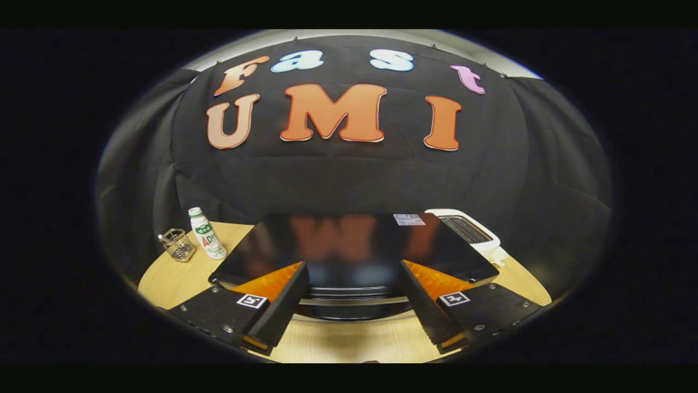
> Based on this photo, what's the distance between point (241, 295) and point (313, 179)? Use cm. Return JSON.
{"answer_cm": 65.0}
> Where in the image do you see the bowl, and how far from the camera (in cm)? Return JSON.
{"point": null, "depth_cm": null}
